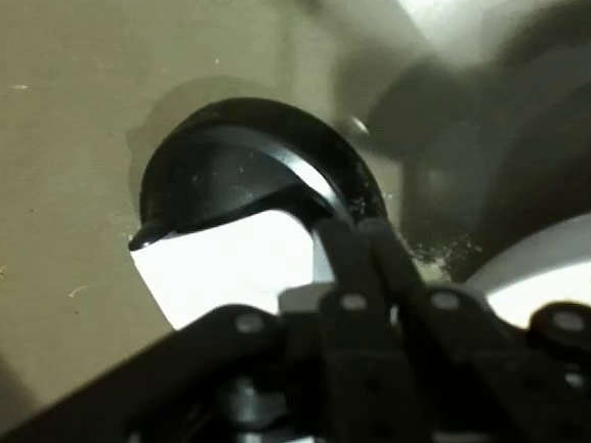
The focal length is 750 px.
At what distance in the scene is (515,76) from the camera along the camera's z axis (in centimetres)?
22.7

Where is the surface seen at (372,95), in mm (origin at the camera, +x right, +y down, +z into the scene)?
(25, -41, 249)

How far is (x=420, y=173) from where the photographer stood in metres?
0.255

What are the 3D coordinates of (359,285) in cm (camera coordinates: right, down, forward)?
(1.1, 1.2, 13.7)

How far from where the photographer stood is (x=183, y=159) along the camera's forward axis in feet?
0.863

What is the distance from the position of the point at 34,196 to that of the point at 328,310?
0.250 m

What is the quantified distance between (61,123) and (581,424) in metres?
0.263

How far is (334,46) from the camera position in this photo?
24.5 cm

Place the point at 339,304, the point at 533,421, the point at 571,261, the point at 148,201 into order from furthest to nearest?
the point at 148,201
the point at 571,261
the point at 339,304
the point at 533,421

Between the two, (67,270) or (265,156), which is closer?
(265,156)

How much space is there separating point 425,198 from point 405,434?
0.174 metres

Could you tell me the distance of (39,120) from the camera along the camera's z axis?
316 millimetres

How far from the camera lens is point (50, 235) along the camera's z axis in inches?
13.71

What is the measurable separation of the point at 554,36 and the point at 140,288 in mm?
206

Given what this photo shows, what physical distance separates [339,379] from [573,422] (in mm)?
28

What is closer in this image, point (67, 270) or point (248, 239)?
point (248, 239)

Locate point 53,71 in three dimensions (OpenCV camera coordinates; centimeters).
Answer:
(-9.9, -6.2, 29.9)

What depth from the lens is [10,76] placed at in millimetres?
310

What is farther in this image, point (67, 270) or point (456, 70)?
point (67, 270)

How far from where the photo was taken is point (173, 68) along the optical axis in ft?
0.902

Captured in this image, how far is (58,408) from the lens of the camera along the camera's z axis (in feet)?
0.322

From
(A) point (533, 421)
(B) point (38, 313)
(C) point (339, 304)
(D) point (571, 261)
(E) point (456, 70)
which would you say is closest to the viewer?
(A) point (533, 421)

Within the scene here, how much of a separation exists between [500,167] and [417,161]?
0.026m
